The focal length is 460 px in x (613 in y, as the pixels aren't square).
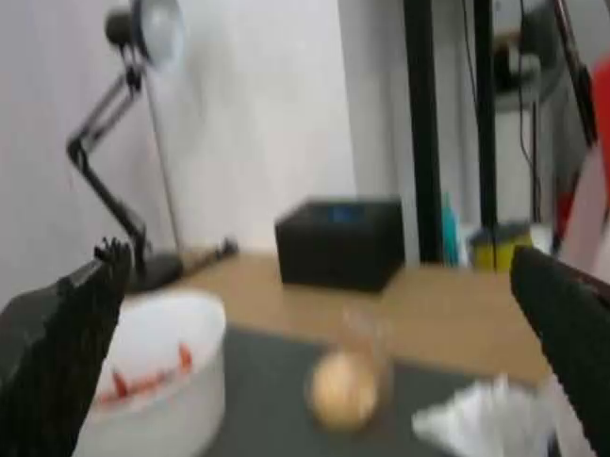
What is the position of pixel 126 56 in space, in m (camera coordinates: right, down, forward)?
(-0.357, -0.257, 0.911)

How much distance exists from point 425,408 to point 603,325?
45.1cm

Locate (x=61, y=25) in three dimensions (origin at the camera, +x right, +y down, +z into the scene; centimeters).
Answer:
(-60.6, -37.7, 112.7)

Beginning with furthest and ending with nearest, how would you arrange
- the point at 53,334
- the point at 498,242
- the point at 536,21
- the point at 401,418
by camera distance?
the point at 536,21 > the point at 498,242 > the point at 401,418 > the point at 53,334

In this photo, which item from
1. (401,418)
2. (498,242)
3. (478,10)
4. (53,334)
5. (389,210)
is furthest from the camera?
(478,10)

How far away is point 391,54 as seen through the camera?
38.65 inches

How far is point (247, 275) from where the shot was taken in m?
0.94

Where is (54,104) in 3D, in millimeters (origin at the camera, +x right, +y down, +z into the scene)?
(-660, -245, 1184)

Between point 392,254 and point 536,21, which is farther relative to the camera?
point 536,21

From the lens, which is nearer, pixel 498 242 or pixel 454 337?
pixel 454 337

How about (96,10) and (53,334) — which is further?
(96,10)

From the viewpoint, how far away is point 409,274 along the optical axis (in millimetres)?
809

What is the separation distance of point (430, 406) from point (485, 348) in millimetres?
125

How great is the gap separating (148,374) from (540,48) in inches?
92.93

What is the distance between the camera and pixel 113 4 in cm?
105.3

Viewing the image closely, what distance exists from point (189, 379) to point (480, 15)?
117.7 cm

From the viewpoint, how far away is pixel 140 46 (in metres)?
0.82

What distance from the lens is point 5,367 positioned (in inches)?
3.02

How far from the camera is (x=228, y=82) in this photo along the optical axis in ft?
3.25

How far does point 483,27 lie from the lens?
1.31 m

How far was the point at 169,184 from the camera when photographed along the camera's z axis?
1173mm

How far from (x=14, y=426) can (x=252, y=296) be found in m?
0.79

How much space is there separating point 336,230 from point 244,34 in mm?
387
